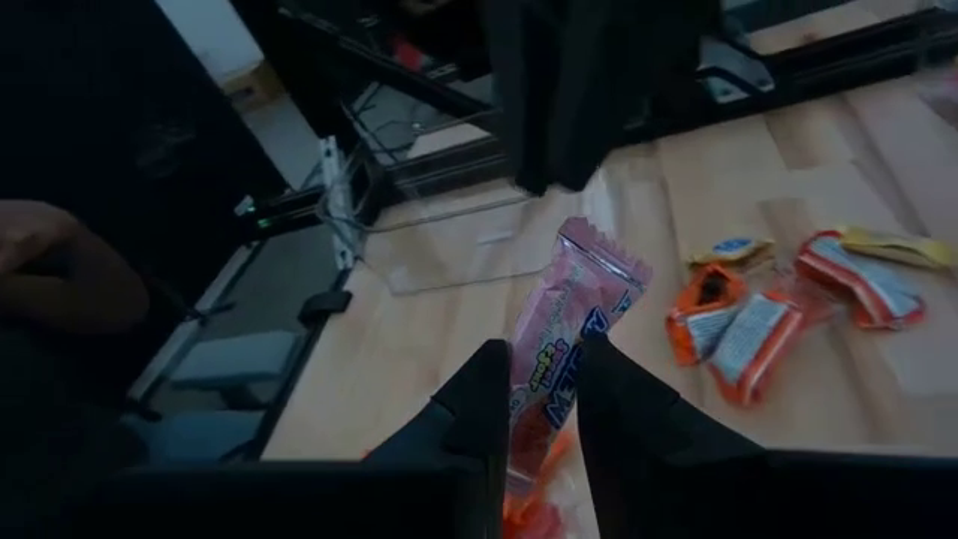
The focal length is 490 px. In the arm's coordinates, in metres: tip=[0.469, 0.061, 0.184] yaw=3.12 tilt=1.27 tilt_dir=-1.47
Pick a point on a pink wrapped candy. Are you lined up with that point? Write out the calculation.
Pink wrapped candy: pixel (562, 324)
Where the gripper would land if lowered straight down: (529, 355)
Error right in the image: about 0.009 m
Error up in the image: about 0.005 m
Image right, in the arm's axes = (cos(yaw), sin(yaw)) = (cos(3.12), sin(3.12)) = (-1.000, 0.022)
Image up, in the arm's axes = (-sin(yaw), cos(yaw)) = (-0.022, -1.000)
Move = error right * image right + error up * image up = 0.009 * (-1.000, 0.022) + 0.005 * (-0.022, -1.000) = (-0.009, -0.005) m
New position = tip + move = (0.469, 0.061) + (-0.009, -0.005) = (0.460, 0.056) m
Length of the move = sqrt((-0.009)^2 + (-0.005)^2) = 0.010 m
Lined up (within 0.02 m)? 0.010 < 0.02, so yes
